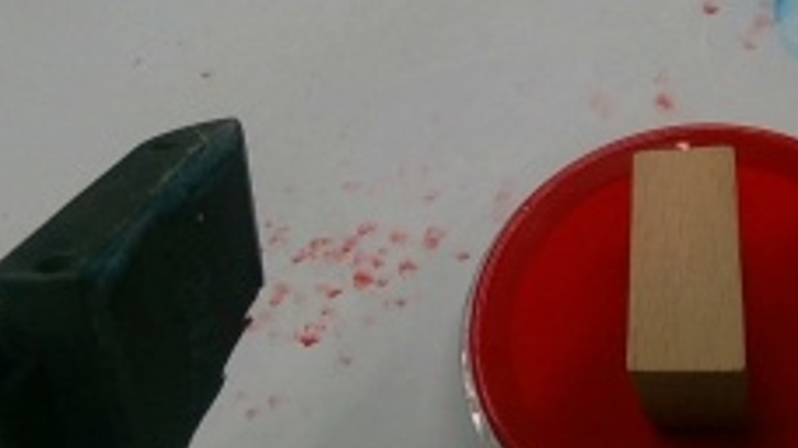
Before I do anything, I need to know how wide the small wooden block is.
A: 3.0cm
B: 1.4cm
B
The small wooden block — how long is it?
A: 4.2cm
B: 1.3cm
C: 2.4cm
A
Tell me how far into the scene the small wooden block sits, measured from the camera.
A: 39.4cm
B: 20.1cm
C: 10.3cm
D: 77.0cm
C
